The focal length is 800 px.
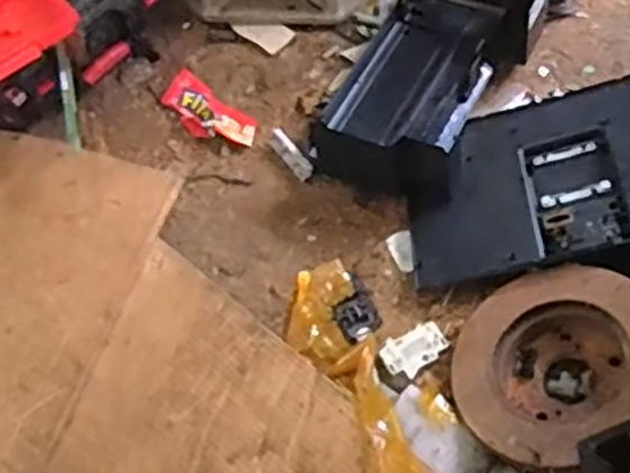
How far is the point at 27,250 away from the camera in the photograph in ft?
3.318

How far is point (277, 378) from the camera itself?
937 millimetres

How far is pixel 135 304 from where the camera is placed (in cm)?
99.1

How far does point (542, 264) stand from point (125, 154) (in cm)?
59.2

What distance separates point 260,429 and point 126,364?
178 millimetres

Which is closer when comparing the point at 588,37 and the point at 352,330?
the point at 352,330

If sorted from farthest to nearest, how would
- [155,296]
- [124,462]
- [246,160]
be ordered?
1. [246,160]
2. [155,296]
3. [124,462]

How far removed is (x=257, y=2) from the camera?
1223 mm

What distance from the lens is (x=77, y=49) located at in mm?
1065

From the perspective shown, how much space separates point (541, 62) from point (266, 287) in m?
0.551

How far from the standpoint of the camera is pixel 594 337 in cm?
91.4

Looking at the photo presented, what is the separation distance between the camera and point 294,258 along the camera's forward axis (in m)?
1.042

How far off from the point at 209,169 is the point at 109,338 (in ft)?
0.932

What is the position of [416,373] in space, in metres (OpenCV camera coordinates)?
(0.122, 0.163, 0.951)

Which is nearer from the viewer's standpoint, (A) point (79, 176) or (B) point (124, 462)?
(B) point (124, 462)

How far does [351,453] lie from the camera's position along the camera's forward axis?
869 mm

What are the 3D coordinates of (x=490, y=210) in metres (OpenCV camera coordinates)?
(0.227, -0.034, 1.017)

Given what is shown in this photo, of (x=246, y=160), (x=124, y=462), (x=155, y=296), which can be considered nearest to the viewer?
(x=124, y=462)

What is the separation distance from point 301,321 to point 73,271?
11.34 inches

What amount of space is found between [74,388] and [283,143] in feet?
1.408

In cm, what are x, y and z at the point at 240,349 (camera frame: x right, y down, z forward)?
(-8.6, 13.3, 95.6)

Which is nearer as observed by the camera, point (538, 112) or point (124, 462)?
point (124, 462)

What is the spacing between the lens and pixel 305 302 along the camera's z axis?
3.275 ft
